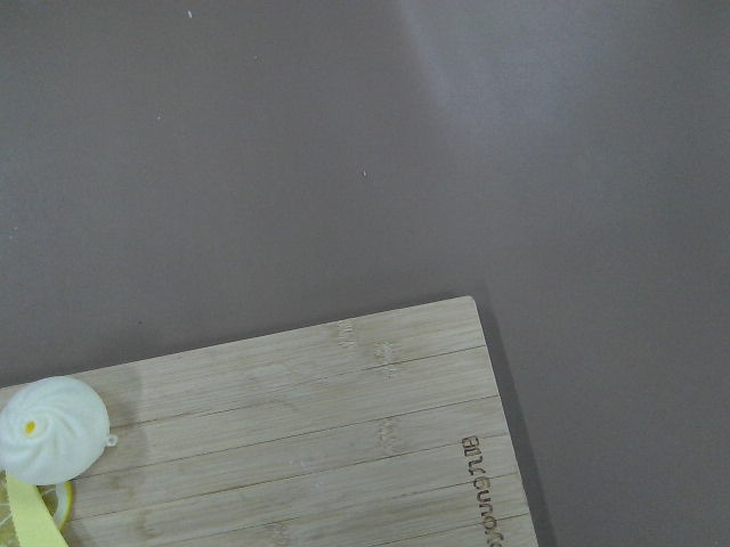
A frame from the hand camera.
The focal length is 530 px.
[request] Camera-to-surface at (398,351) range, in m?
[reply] Roughly 0.330 meters
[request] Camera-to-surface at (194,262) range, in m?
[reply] Roughly 0.365 meters
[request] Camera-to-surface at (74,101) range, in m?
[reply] Roughly 0.405 meters
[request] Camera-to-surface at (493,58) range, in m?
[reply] Roughly 0.403 meters
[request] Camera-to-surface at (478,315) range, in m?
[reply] Roughly 0.349 meters
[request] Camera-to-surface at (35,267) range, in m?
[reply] Roughly 0.368 meters
